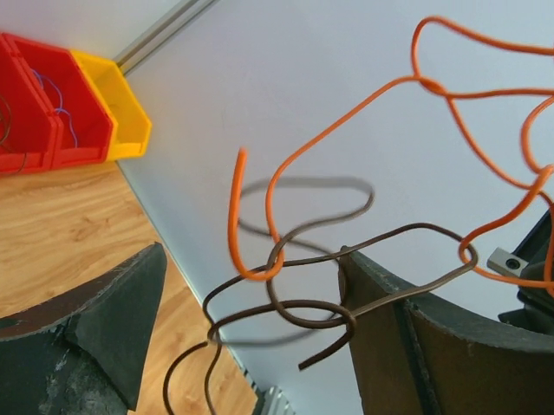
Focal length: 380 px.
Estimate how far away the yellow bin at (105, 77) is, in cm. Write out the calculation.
True size ≈ 18.7 cm
Edges: (101, 57), (134, 157)
Size in the image = √((134 − 101)² + (157 − 57)²) = 105 px
Depth = focal length × true size ÷ size in the image = 380 × 18.7 ÷ 105 = 67.7 cm
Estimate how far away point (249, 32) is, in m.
0.663
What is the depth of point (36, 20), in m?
0.508
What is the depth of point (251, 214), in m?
0.734
